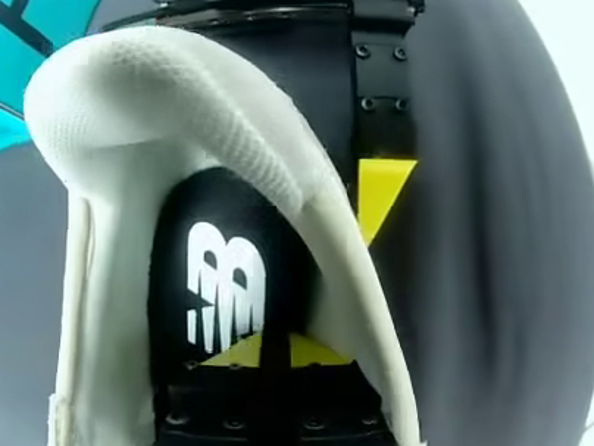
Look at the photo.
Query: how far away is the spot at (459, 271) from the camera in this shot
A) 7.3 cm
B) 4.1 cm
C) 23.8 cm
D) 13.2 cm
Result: D
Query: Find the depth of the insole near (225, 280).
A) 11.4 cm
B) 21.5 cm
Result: A
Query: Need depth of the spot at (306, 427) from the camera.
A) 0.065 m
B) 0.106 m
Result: A
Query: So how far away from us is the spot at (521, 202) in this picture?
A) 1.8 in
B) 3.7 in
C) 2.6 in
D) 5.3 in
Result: D
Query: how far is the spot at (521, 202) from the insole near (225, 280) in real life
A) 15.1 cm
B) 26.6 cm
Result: A
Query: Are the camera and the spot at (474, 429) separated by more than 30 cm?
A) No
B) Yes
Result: A
